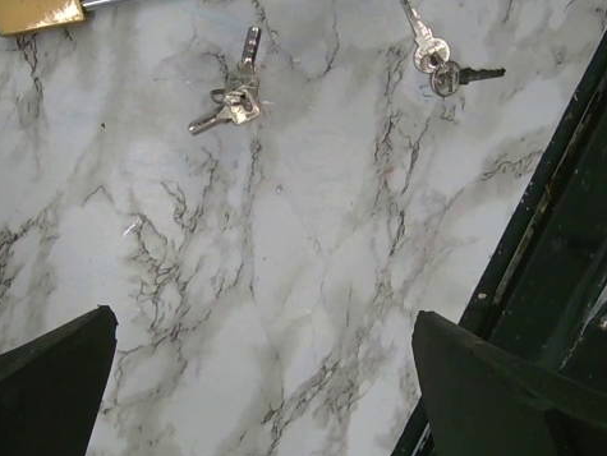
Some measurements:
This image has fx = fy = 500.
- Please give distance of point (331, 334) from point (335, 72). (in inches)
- 6.6 inches
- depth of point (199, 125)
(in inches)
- 11.5 inches
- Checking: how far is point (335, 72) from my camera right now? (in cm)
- 29.4 centimetres
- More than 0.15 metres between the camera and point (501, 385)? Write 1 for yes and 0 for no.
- 0
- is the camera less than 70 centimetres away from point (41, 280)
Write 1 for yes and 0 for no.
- 1
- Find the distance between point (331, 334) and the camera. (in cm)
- 33.8 centimetres
